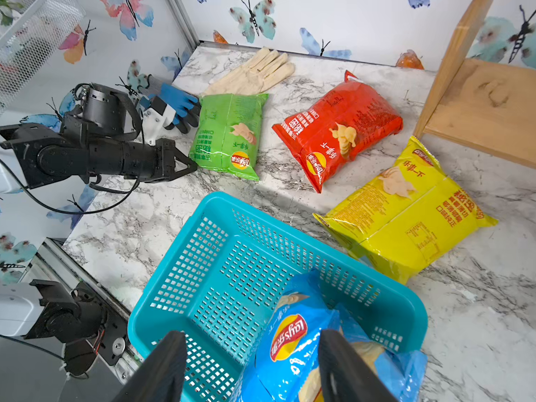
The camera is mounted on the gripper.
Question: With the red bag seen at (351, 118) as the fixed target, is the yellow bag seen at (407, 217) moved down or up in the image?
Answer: Up.

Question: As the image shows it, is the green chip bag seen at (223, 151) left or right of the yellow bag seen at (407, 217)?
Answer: Left.

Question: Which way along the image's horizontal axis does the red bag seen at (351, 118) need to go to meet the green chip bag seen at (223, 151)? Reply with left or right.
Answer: Left.

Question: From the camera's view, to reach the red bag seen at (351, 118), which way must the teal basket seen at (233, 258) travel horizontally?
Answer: Right.

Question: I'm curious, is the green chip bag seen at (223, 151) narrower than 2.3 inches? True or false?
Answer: False.

